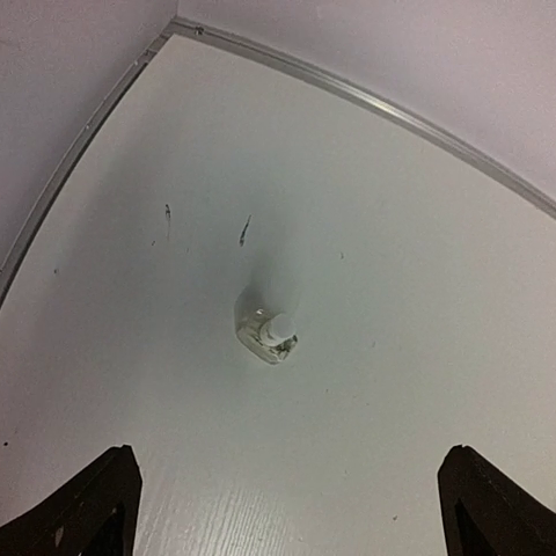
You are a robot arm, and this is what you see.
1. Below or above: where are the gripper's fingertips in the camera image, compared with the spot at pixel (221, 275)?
In the camera image, the gripper's fingertips are below the spot at pixel (221, 275).
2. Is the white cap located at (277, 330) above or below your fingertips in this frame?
The white cap located at (277, 330) appears above the fingertips in the frame.
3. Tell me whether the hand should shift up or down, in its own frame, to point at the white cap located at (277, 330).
The gripper should go down.
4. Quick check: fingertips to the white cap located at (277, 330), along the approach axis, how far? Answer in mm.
169 mm forward.
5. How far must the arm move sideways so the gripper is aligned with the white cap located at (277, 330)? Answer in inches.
Roughly 0.5 in to the left.
